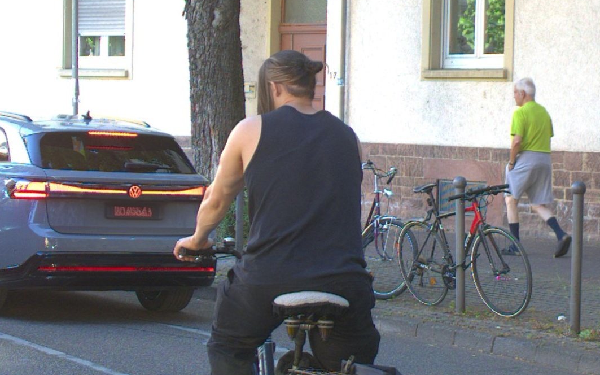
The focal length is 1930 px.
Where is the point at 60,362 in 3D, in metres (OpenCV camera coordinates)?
(-1.47, 1.06, 11.88)

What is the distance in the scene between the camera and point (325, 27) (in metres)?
25.3

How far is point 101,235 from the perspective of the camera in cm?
1398

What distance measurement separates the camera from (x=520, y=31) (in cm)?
2162

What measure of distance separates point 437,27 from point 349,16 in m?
1.53

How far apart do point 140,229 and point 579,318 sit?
3312 millimetres

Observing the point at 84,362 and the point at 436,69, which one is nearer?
the point at 84,362

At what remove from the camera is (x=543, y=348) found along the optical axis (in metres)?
12.8

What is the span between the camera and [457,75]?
22.4 m

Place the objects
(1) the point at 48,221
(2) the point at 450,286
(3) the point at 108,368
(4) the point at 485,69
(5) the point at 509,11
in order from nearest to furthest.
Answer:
(3) the point at 108,368 < (1) the point at 48,221 < (2) the point at 450,286 < (4) the point at 485,69 < (5) the point at 509,11

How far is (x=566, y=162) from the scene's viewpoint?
63.0 ft

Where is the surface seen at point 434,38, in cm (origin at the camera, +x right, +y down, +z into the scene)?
(160, -175, 2282)

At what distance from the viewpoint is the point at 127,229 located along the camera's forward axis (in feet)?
46.1

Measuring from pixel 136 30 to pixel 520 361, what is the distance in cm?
1489

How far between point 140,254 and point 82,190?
2.06 ft

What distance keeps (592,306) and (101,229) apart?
3.90m

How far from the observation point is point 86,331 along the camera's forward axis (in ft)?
45.1

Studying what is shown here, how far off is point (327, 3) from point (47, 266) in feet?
42.0

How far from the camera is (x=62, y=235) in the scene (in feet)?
45.3

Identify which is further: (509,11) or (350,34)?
(509,11)

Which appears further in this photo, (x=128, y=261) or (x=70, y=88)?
(x=70, y=88)

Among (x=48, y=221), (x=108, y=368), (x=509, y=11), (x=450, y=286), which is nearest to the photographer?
(x=108, y=368)

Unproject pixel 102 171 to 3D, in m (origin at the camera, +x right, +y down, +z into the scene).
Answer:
(-1.44, -0.11, 14.09)
